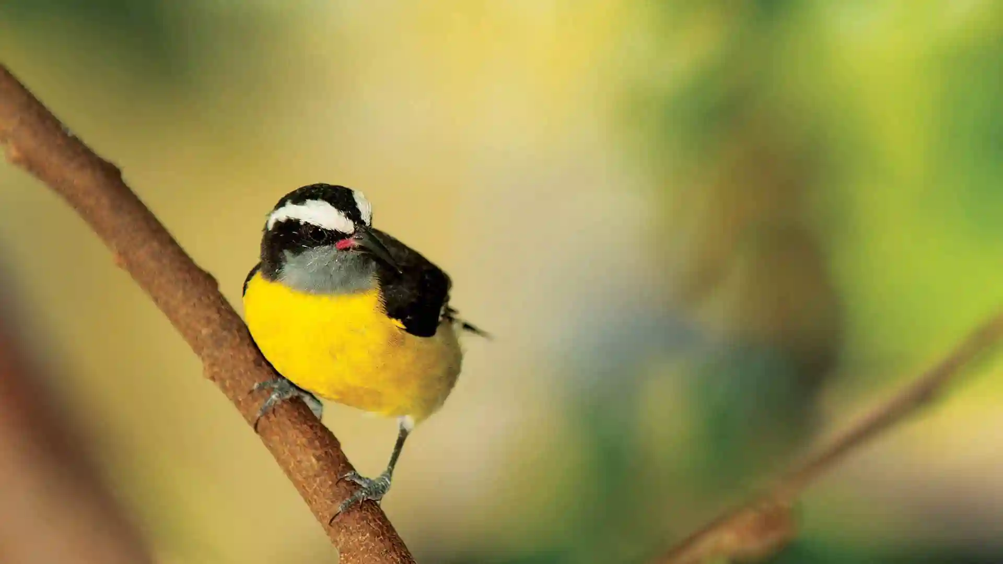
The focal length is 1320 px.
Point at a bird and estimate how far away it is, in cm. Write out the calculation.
Pixel: (351, 319)
Edges: (291, 192), (408, 434)
Size in pixels = sqrt((408 - 291)^2 + (434 - 192)^2) = 269 px
Real size: about 6.0 cm
Distance from the camera = focal length * real size / size in pixels = 1320 * 6.0 / 269 = 29.4 cm
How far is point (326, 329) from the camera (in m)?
0.292
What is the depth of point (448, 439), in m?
0.391
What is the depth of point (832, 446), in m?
0.367
